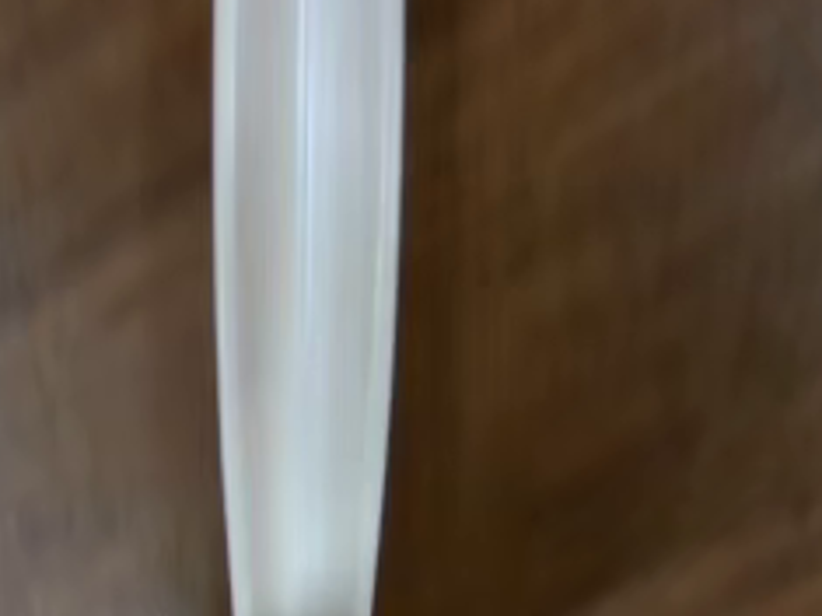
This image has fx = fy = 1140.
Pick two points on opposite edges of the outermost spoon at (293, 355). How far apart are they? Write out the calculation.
Physical size ≈ 1.2 cm
Endpoints: (218, 355), (390, 355)
Size in pixels = 390 - 218 = 172 px
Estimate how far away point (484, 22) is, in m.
0.068
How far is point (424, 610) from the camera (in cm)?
8.8
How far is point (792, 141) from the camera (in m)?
0.071
